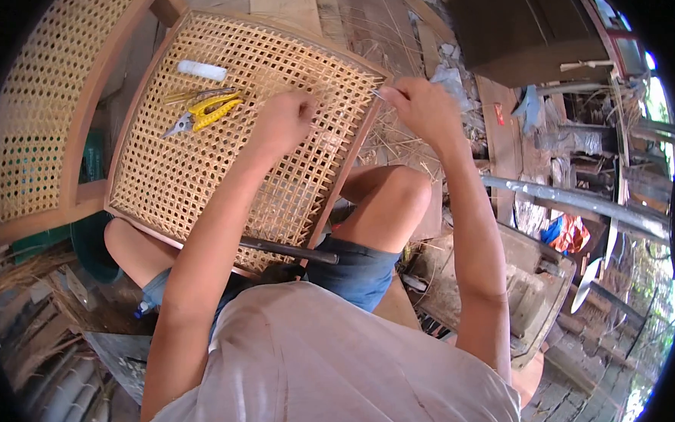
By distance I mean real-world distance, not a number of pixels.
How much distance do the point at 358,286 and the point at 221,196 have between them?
0.315 metres

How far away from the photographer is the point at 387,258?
45.0 cm

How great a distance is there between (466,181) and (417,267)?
1.067m

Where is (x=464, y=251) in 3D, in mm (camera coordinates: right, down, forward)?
(172, 52, 281)

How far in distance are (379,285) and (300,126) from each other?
0.359m

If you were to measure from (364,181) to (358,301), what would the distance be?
27.4cm

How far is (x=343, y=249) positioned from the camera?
1.533 feet

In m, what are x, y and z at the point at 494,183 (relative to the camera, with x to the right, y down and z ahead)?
(0.734, -0.143, 0.913)

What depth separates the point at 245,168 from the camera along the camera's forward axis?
0.264 meters

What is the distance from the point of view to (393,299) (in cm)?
100.1

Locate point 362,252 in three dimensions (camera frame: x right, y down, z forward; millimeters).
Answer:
(50, 81, 451)

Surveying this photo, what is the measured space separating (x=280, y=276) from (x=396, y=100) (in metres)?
0.369

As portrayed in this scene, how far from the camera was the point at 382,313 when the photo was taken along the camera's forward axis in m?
0.973

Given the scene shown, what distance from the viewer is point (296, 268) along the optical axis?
1.448 ft

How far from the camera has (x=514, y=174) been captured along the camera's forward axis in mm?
1179

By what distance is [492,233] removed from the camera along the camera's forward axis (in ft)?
0.843

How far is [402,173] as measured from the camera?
17.51 inches
